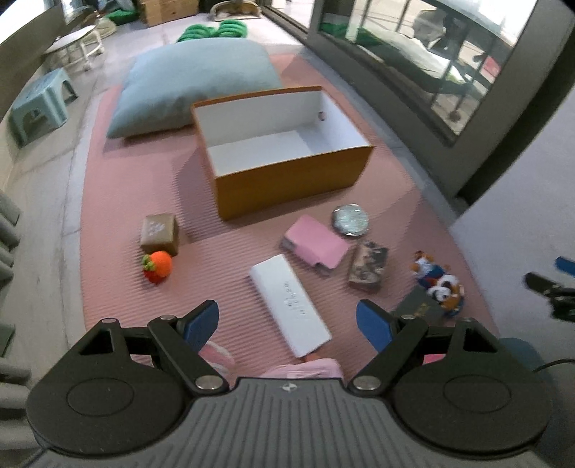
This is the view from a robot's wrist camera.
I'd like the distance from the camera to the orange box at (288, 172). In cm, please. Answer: The orange box at (288, 172) sits about 42.3 cm away.
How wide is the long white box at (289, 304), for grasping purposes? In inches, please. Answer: I'd say 2.5 in.
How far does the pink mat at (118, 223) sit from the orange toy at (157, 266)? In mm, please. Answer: Roughly 147 mm in a straight line.
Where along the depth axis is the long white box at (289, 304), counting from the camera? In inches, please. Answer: Approximately 15.7 in.
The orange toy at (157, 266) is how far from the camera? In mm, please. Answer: Its depth is about 388 mm.
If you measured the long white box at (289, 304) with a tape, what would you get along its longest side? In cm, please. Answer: Roughly 16.1 cm at its longest.
